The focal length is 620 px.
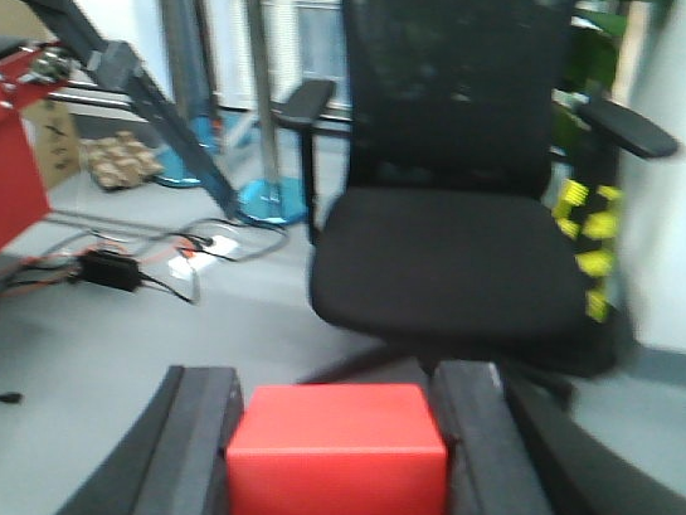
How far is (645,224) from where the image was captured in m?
1.499

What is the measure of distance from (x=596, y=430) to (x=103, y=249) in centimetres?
138.8

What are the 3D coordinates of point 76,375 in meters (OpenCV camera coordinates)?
(-0.643, 0.285, 1.504)

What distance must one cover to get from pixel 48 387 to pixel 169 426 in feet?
5.120

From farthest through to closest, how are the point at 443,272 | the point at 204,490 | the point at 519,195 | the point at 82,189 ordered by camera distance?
the point at 82,189 → the point at 519,195 → the point at 443,272 → the point at 204,490

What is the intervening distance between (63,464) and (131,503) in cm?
140.1

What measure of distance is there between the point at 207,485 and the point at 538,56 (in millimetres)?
1305

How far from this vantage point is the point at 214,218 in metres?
2.099

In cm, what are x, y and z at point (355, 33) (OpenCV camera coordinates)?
(2.6, -46.4, 127.2)

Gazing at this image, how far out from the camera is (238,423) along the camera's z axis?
3.93 inches

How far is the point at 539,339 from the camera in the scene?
1.009 metres

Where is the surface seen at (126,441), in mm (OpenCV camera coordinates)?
(-37, 32, 108)

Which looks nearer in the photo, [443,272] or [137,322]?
[443,272]

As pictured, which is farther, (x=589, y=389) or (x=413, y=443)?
(x=589, y=389)

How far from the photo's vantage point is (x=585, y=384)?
4.882 ft

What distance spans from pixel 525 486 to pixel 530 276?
106.9 centimetres

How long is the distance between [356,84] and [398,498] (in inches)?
50.94

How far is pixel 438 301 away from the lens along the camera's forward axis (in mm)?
1062

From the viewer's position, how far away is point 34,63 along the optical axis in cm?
116.8

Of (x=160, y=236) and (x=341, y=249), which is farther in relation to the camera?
(x=160, y=236)

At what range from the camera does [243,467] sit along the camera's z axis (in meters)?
0.091

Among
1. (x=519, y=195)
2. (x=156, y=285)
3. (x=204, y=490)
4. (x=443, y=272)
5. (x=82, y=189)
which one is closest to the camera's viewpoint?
(x=204, y=490)

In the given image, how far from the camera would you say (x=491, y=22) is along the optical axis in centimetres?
123.1
